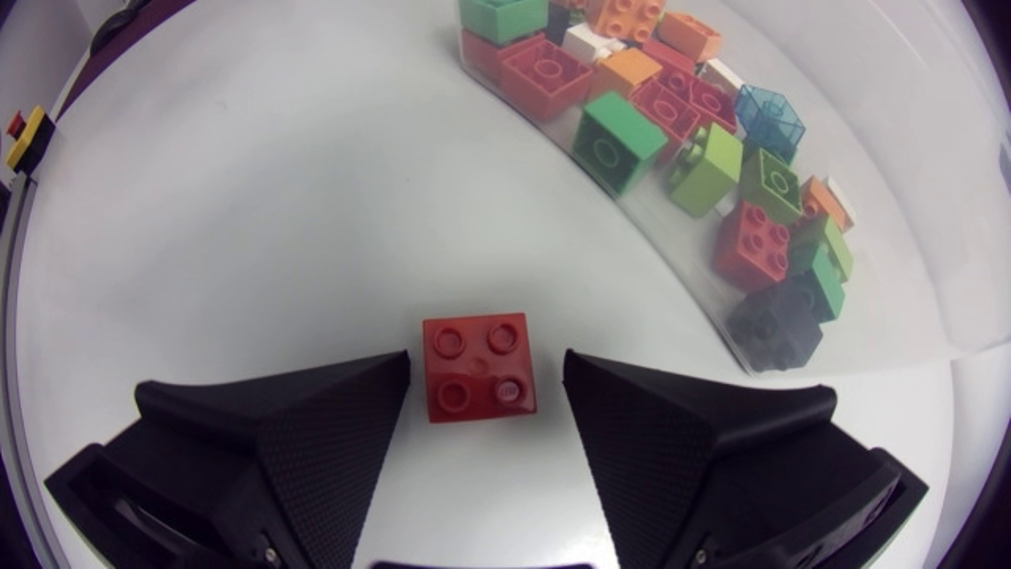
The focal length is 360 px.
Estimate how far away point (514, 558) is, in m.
0.094
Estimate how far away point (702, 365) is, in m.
0.126
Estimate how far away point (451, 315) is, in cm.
12.6
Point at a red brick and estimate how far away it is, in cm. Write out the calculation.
Position in the image: (479, 369)
Edges: (423, 372), (532, 362)
Apparent size = √((532 − 423)² + (372 − 362)²) = 109 px
True size ≈ 3.2 cm
Depth = focal length × true size ÷ apparent size = 360 × 3.2 ÷ 109 = 10.6 cm
